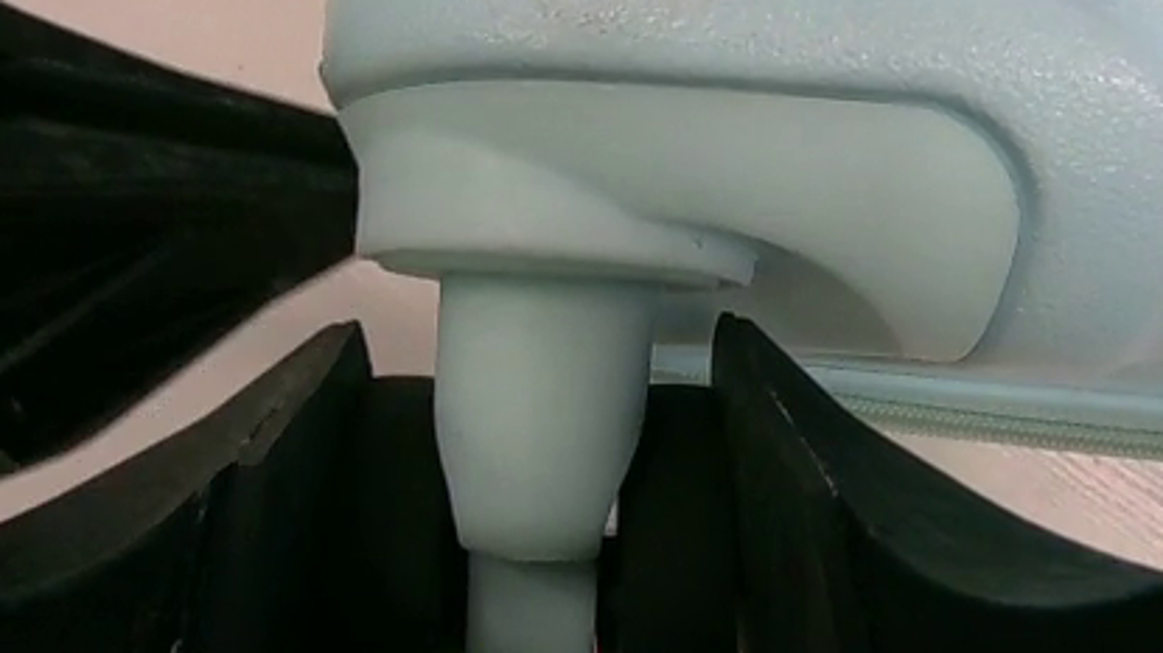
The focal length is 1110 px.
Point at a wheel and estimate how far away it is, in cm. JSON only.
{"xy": [671, 629], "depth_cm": 11.4}
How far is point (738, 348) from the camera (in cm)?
12.7
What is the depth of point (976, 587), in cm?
6.1
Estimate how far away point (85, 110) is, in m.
0.183
